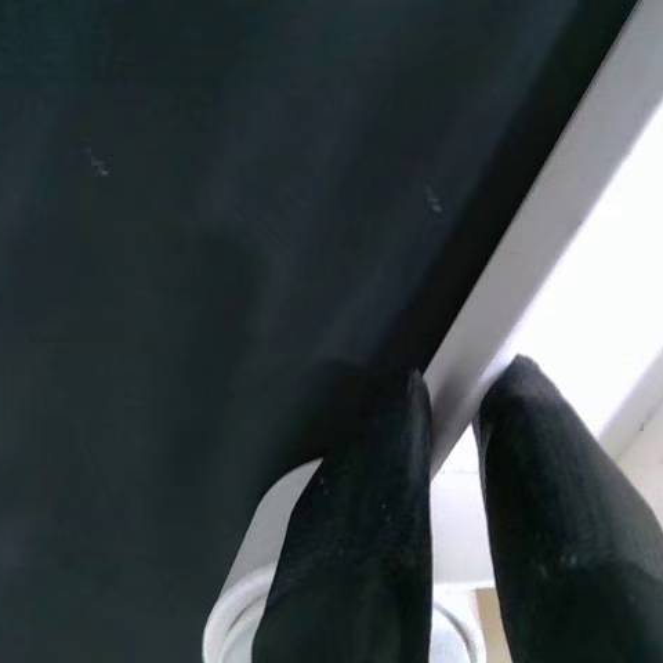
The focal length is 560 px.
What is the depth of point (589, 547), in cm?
6.0
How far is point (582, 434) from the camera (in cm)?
7.4
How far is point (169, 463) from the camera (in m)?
0.148
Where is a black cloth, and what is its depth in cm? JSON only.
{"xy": [591, 586], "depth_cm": 5.7}
